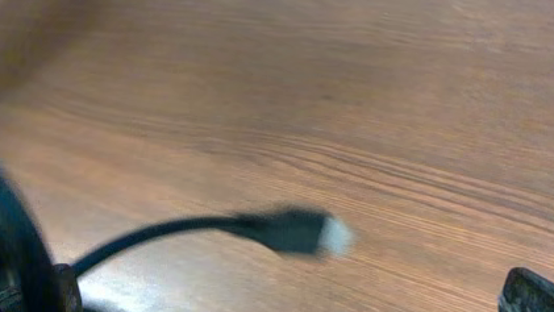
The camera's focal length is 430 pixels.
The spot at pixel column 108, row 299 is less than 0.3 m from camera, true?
Nope
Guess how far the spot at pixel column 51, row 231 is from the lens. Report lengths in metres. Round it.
0.59
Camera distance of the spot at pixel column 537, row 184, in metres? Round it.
0.36
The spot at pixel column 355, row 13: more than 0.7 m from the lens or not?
Nope
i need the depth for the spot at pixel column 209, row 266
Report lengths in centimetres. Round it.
47
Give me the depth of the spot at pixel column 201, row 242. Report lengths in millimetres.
480
